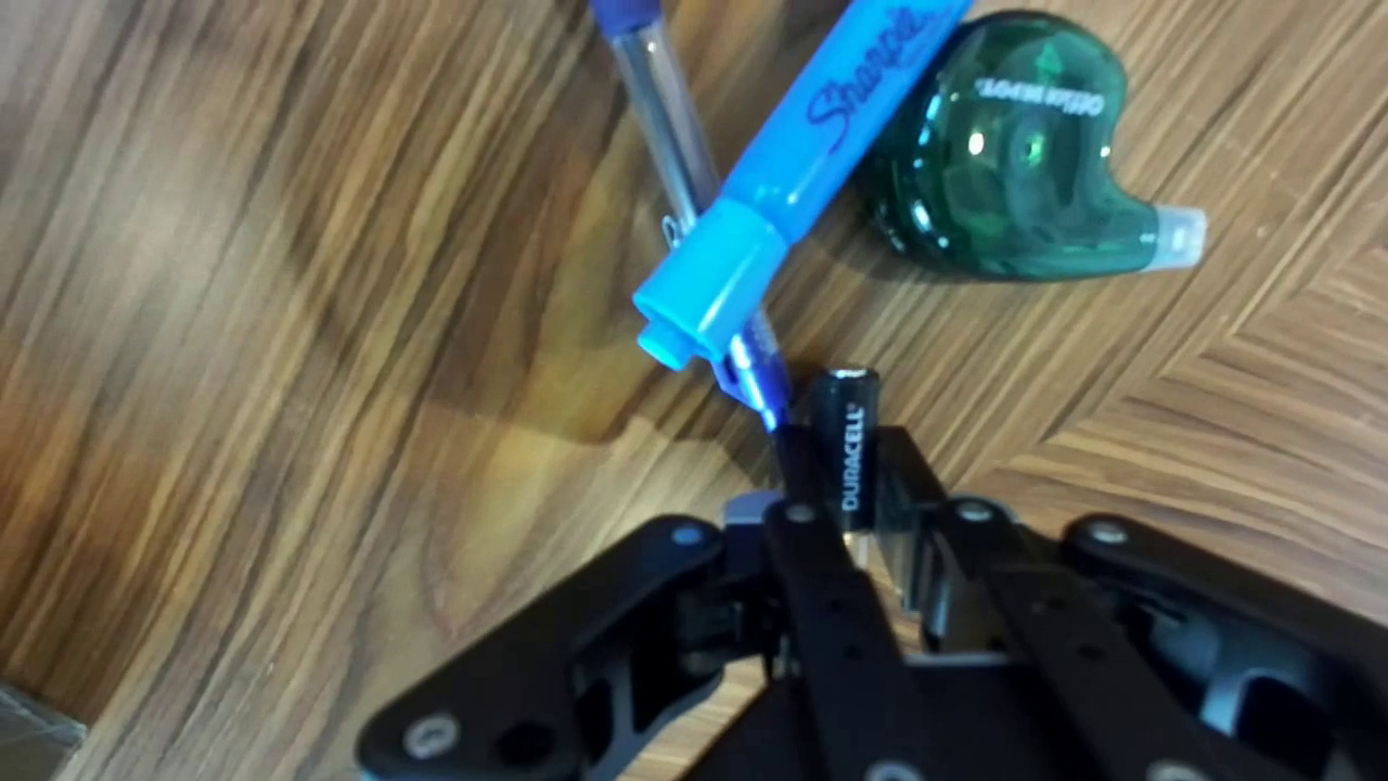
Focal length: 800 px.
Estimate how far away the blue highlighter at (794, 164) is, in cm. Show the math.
Real size: about 1.7 cm
Opposite edges: (755, 136), (834, 194)
Size in the image = sqrt((834 - 755)^2 + (194 - 136)^2) = 98 px
Distance from the camera = focal length * real size / size in the image = 800 * 1.7 / 98 = 13.9 cm
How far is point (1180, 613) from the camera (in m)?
0.107
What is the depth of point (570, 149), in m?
0.154
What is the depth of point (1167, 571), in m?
0.110
